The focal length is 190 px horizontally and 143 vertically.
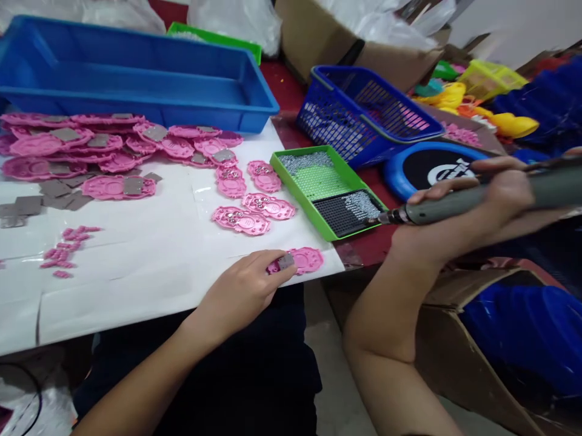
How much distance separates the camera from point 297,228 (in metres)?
0.343

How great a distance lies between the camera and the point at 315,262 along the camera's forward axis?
0.325 meters

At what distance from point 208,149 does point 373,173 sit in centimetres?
38.9

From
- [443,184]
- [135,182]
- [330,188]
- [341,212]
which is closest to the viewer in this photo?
[443,184]

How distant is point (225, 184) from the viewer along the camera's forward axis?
327 millimetres

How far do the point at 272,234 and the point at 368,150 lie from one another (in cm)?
27.9

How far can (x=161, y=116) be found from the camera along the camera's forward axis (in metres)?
0.304

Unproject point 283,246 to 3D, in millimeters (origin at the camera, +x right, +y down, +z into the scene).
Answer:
(-13, 62, 319)

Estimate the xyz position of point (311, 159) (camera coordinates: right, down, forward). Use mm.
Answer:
(40, -165, 425)

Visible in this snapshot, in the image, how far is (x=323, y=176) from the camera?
0.420 m

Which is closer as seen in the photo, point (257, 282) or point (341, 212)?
point (257, 282)

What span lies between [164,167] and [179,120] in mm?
126

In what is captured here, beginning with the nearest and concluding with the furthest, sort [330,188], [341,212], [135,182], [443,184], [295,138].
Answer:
[443,184]
[135,182]
[341,212]
[330,188]
[295,138]

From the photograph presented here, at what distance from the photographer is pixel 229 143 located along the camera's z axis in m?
0.375

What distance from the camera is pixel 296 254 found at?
0.319 metres

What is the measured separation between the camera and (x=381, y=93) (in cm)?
46.6

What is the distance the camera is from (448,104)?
755 mm

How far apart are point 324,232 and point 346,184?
0.166 m

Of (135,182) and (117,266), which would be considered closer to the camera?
(117,266)

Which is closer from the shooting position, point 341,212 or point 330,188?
point 341,212

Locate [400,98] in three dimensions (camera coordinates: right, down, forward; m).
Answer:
(0.219, -0.327, 0.446)

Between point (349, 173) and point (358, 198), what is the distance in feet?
0.244

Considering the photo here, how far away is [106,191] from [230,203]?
0.617 ft
